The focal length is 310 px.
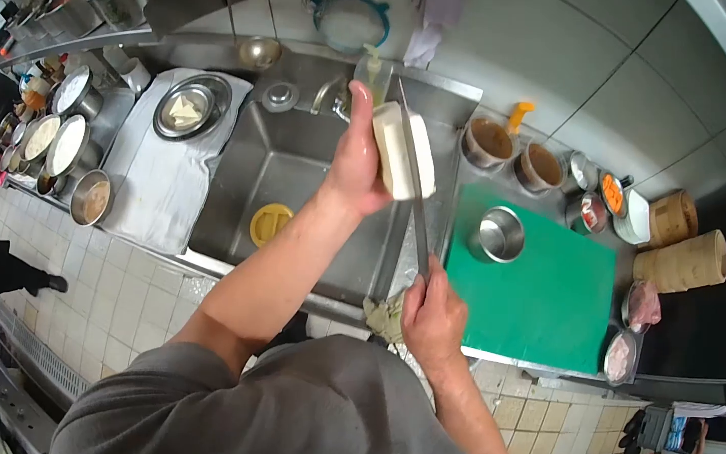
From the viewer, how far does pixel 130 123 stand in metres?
0.782

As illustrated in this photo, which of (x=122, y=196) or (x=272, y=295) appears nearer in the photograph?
(x=272, y=295)

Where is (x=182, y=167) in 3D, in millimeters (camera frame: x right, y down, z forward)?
(-495, -173, 752)

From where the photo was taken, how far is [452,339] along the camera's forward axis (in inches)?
14.51

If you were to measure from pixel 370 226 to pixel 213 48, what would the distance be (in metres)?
0.848

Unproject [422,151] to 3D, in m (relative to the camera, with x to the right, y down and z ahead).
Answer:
(0.052, -0.066, 0.263)

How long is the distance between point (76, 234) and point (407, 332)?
2.668 metres

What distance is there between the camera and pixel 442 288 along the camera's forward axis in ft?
1.151

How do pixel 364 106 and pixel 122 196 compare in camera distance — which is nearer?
pixel 364 106

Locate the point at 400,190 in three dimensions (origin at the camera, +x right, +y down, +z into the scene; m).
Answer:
(0.036, -0.034, 0.296)

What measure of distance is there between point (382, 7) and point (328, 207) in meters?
0.525

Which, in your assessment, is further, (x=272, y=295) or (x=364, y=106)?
(x=272, y=295)

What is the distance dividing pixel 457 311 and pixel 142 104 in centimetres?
108.8

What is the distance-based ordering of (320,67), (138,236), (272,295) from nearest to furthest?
(272,295)
(138,236)
(320,67)

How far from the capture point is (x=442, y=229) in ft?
2.494

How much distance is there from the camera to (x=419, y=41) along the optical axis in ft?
1.880

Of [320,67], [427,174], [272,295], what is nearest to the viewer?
[427,174]

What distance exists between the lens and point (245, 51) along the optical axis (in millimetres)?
672

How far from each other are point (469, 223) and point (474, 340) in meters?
0.281

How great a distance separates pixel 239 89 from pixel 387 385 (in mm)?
856

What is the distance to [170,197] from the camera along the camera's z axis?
0.727 m

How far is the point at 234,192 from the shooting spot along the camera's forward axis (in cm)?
94.7

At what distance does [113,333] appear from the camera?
4.866ft
